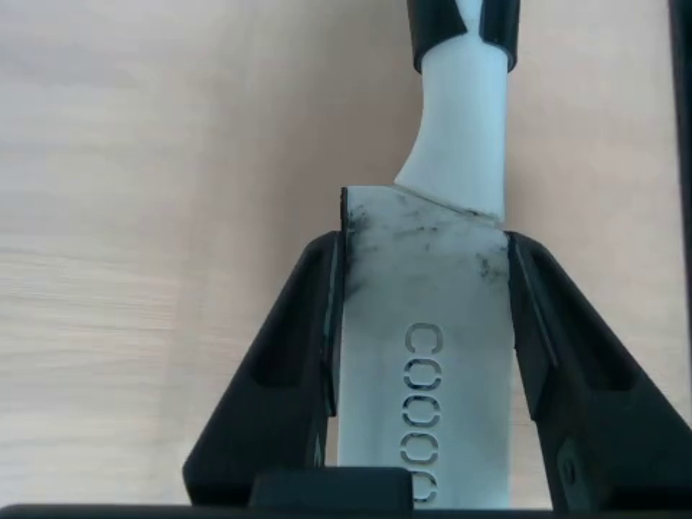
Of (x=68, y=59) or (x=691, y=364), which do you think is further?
(x=68, y=59)

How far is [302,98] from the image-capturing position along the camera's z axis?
229 mm

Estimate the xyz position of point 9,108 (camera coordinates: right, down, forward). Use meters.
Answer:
(-0.162, -0.073, 0.241)

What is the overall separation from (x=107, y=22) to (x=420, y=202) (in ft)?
0.702

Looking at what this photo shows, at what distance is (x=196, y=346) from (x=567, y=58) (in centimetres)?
21.7

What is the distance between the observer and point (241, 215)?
21.6 cm

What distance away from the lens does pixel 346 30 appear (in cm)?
23.6

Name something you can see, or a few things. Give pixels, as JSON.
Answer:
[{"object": "white-bladed knife", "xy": [463, 117]}]

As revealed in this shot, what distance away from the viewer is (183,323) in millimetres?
206

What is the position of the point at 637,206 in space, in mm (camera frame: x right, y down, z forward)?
(130, -24, 198)

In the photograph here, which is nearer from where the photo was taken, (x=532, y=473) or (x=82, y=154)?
(x=532, y=473)

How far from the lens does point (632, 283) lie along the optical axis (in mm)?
191

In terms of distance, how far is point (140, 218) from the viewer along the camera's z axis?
22.0cm

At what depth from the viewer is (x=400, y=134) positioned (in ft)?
0.717

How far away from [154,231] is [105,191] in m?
0.032

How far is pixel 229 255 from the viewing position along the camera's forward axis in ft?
0.695

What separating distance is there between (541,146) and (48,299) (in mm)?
229
